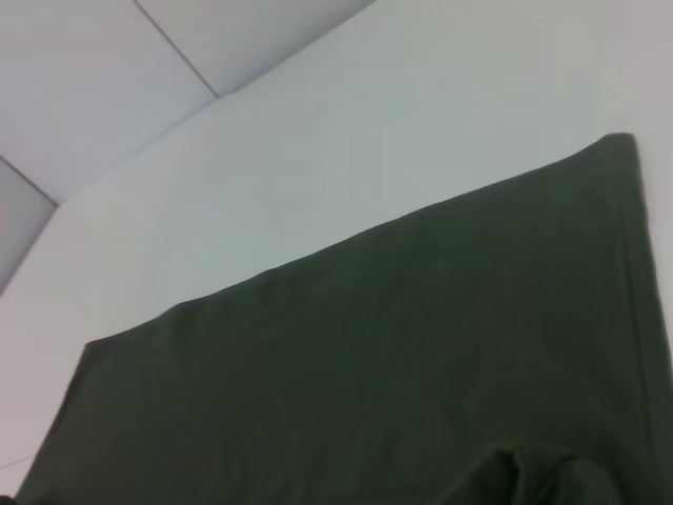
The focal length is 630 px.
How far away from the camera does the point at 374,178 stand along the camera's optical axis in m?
0.52

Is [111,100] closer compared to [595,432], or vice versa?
[595,432]

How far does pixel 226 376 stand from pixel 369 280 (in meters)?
0.13

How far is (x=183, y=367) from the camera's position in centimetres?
50.6

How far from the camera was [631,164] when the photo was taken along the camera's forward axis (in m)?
0.36

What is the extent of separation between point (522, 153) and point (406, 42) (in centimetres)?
30.4

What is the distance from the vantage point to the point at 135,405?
1.684ft

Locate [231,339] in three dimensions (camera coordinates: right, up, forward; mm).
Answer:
(-85, -65, 489)

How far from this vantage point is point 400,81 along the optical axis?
62.1 cm

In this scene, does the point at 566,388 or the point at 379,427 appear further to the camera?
the point at 379,427

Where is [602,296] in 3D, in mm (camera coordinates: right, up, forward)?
(124, -20, 307)

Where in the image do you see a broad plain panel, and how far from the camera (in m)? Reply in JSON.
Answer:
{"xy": [400, 359], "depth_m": 0.362}

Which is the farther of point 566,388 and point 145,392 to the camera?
point 145,392

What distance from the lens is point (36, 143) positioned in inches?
41.30

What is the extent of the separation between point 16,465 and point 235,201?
1.047ft

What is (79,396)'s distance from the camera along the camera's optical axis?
1.926ft

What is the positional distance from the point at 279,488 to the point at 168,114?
762mm

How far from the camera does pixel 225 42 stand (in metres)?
0.90
